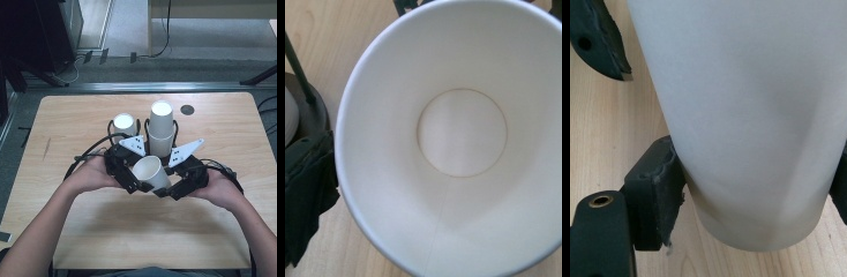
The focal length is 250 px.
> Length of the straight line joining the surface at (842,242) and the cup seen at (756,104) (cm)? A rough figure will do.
14 cm
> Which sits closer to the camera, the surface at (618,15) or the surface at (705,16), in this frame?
the surface at (705,16)
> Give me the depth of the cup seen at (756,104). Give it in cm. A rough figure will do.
5 cm
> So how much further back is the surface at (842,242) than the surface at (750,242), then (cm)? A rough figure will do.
6 cm
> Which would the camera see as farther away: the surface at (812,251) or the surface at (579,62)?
the surface at (579,62)
